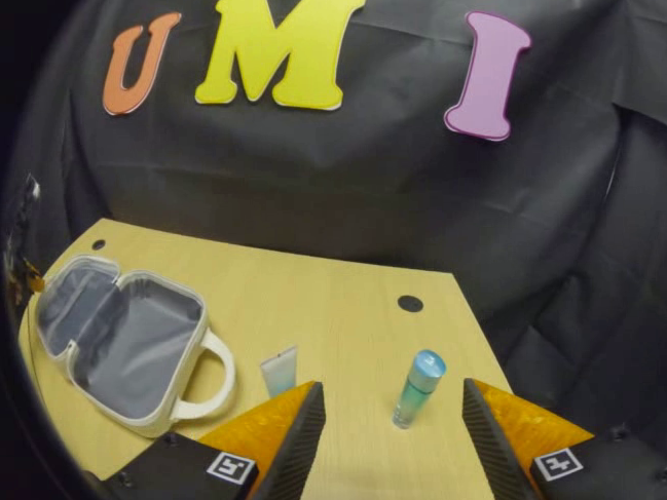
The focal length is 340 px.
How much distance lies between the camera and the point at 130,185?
0.749 m

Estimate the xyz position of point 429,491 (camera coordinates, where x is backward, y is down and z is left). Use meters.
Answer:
(-0.306, 0.343, -0.103)

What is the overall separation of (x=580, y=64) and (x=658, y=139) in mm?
306

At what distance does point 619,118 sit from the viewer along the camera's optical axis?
58.7 cm

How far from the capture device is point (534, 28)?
1.618 ft

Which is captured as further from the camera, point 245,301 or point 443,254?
point 443,254

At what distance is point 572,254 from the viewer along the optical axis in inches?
31.33

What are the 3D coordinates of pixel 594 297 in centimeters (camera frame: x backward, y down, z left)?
(-74.5, 14.7, -73.8)

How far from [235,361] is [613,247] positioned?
956 millimetres

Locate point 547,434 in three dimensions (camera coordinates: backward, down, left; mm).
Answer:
(-79, 70, -68)

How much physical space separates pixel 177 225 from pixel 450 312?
70.0cm

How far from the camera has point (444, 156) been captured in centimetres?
68.1

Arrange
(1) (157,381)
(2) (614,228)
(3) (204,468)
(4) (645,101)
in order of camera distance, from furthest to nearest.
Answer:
1. (2) (614,228)
2. (4) (645,101)
3. (1) (157,381)
4. (3) (204,468)

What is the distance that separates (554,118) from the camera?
2.008ft

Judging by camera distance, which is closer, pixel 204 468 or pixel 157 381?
pixel 204 468

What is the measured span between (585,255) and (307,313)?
0.795 m

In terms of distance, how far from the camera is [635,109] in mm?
528

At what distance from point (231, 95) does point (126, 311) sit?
0.526 meters

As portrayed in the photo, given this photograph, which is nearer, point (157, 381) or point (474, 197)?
point (157, 381)

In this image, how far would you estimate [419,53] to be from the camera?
56.6 cm

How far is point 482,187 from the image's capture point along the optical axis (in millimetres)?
712

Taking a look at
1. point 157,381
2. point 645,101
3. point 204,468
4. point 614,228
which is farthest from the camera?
point 614,228

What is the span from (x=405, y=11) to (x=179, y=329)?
0.779 meters
